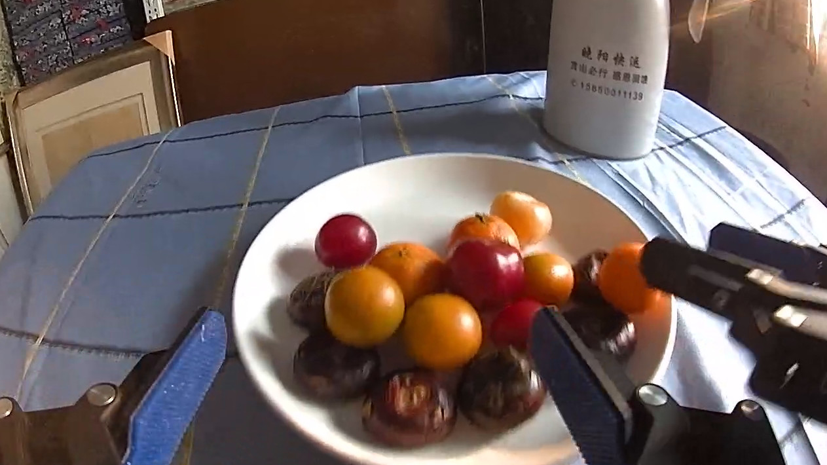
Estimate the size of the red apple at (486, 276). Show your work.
Real size: about 3.4 cm
Endpoints: (484, 239), (488, 306)
Apparent size = sqrt((488 - 484)^2 + (306 - 239)^2) = 67 px
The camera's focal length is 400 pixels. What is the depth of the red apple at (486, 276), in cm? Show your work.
Distance from the camera = focal length * real size / apparent size = 400 * 3.4 / 67 = 20.3 cm
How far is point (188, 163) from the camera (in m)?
0.431
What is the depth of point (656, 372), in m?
0.138
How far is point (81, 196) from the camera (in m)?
0.391
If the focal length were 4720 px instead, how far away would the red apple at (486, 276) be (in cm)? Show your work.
Distance from the camera = focal length * real size / apparent size = 4720 * 3.4 / 67 = 239.5 cm
